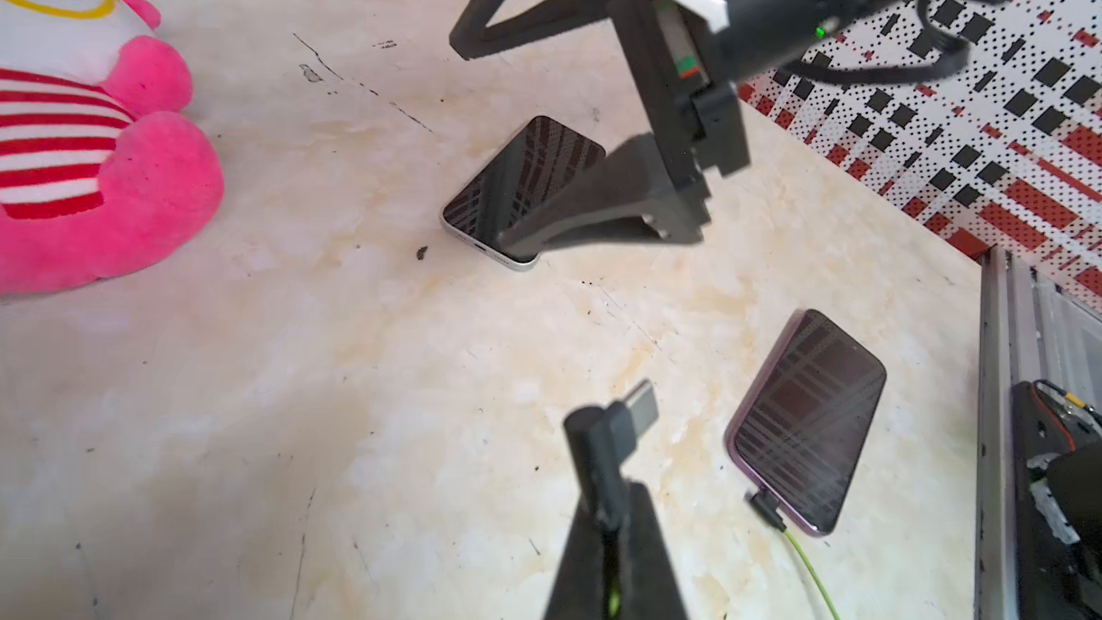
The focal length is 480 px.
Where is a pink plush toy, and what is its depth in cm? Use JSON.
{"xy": [75, 180], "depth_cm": 19.9}
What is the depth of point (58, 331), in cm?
21.5
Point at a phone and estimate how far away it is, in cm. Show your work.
Position in the image: (797, 430)
Edges: (754, 386), (861, 451)
Size in the image = √((861 − 754)² + (451 − 386)²) = 125 px
Real size ≈ 7.7 cm
Depth = focal length × real size / size in the image = 480 × 7.7 / 125 = 29.6 cm
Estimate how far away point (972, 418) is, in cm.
36.8
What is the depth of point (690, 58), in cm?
15.0
